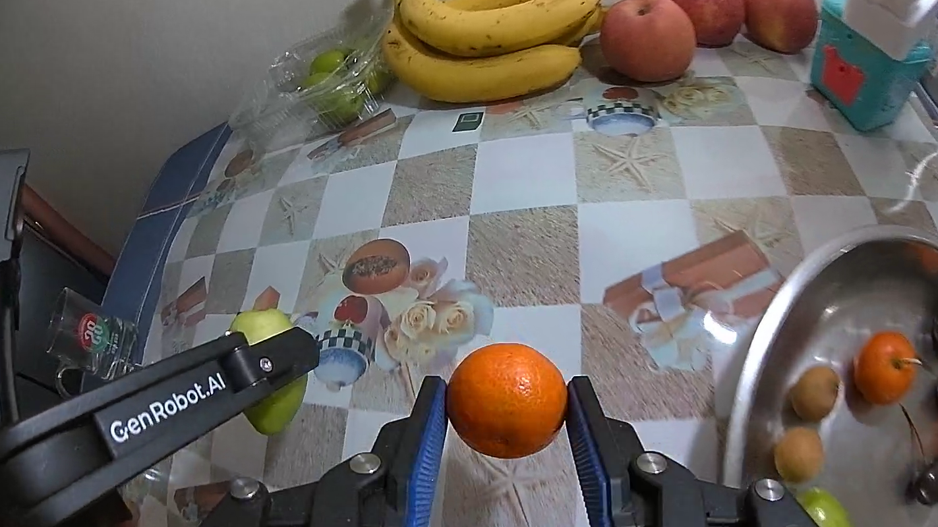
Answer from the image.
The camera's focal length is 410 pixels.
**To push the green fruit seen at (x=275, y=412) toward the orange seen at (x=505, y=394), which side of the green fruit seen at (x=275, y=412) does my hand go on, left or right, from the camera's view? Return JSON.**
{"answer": "left"}

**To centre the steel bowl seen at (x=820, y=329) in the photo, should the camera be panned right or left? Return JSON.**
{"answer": "right"}

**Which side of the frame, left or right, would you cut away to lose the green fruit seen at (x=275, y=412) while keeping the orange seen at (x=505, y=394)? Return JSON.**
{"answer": "left"}

